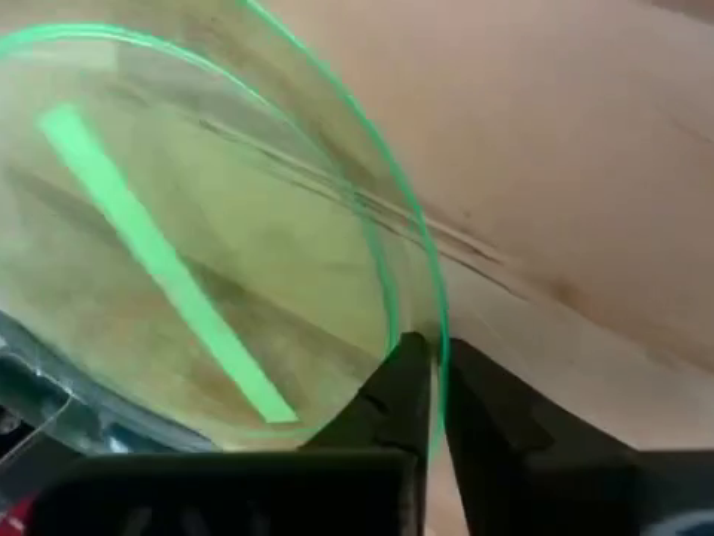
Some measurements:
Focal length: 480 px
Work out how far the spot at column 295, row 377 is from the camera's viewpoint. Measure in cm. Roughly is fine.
13 centimetres.
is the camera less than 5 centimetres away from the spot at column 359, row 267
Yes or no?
no
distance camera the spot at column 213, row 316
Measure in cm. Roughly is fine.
It's about 13 centimetres away.
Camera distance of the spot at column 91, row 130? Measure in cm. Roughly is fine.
Somewhere near 12 centimetres.
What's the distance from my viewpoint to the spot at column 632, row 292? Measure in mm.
Somewhere near 66 millimetres.
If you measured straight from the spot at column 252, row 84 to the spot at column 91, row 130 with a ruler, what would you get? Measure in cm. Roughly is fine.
Estimated: 5 centimetres.
